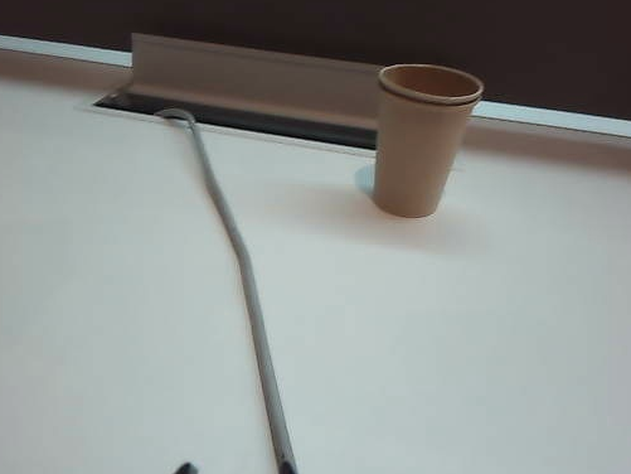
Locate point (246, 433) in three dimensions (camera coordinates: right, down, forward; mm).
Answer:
(-32, 91, 264)

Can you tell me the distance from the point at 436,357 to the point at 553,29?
417 millimetres

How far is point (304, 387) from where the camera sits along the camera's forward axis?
290 millimetres

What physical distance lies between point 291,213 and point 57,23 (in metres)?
0.456

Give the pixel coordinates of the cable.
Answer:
(247, 276)

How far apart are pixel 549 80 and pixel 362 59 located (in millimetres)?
197

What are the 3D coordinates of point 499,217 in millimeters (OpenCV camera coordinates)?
(147, -15, 467)

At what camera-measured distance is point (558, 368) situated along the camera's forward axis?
1.051ft

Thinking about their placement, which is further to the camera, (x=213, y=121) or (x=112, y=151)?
(x=213, y=121)

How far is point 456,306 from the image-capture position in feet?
1.180

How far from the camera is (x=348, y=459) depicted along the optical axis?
0.256 m

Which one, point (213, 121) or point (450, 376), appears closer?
point (450, 376)

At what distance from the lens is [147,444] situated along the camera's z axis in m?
0.253

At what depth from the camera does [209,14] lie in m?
0.649

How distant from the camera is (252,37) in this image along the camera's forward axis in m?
0.652

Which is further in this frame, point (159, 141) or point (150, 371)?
point (159, 141)

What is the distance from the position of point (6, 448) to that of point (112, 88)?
1.625 feet

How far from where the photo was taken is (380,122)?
1.421 feet
